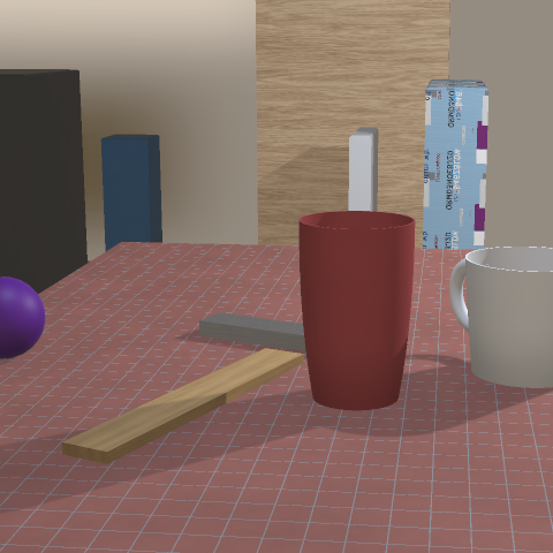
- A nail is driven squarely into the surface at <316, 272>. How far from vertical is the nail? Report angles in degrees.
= 89
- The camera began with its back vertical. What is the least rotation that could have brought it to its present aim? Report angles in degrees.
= 12
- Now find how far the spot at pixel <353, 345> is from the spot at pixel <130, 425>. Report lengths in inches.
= 5.4
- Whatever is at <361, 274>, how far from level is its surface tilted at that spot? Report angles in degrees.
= 89
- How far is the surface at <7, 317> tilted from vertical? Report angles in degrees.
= 14
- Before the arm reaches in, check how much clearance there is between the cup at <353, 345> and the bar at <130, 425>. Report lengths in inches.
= 1.4
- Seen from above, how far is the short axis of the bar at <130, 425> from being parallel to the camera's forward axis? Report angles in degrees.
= 59
